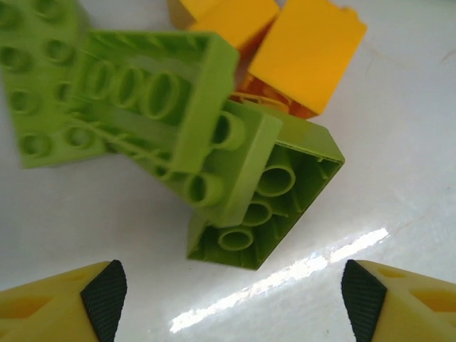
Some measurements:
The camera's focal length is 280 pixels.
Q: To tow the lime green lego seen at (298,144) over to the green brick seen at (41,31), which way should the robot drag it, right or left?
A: Left.
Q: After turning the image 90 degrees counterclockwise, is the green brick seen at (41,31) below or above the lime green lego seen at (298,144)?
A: Below.
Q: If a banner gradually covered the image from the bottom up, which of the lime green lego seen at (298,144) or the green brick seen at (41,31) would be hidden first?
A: The lime green lego.
